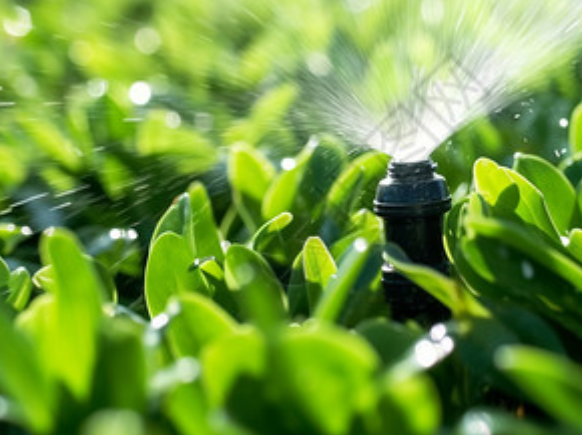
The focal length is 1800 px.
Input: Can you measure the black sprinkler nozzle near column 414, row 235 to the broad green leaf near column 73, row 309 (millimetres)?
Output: approx 188 millimeters
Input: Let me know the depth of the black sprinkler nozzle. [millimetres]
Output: 751 millimeters or so.
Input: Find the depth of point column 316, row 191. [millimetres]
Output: 885 millimeters from the camera.
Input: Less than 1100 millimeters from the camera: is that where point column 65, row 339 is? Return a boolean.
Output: true
